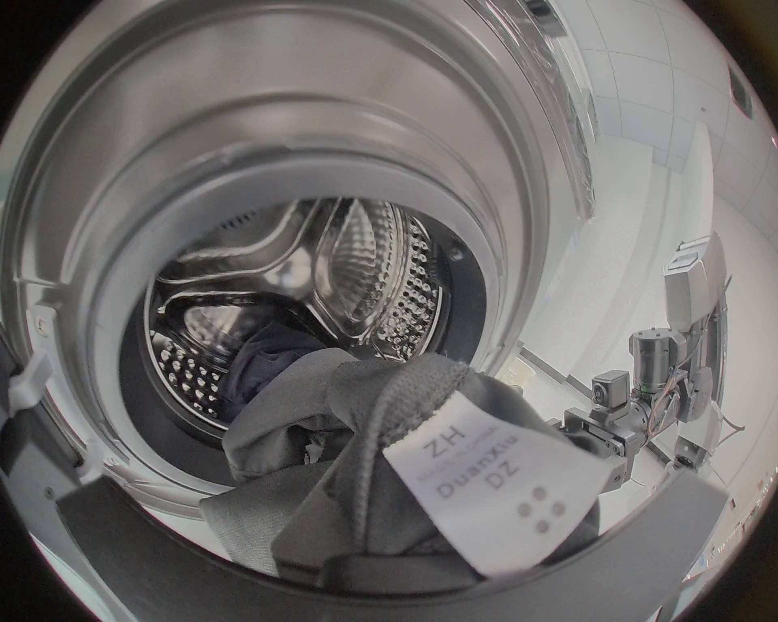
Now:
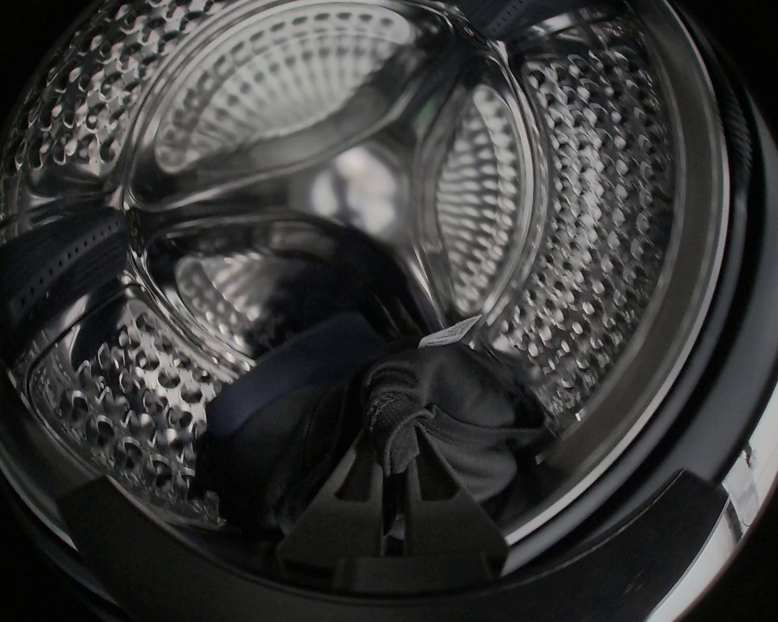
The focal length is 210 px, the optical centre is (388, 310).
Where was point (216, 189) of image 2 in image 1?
[210, 274]
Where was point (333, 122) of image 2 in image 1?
[271, 241]
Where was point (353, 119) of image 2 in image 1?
[281, 239]
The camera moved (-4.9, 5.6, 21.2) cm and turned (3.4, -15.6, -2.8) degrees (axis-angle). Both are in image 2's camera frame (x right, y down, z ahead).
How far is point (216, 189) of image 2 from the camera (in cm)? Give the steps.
Same point in image 1: (210, 274)
Lens distortion: too large to triangulate
Depth by eye ≈ 13.8 cm
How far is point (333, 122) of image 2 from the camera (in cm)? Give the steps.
Same point in image 1: (271, 241)
Lens distortion: too large to triangulate
Depth by eye ≈ 13.3 cm
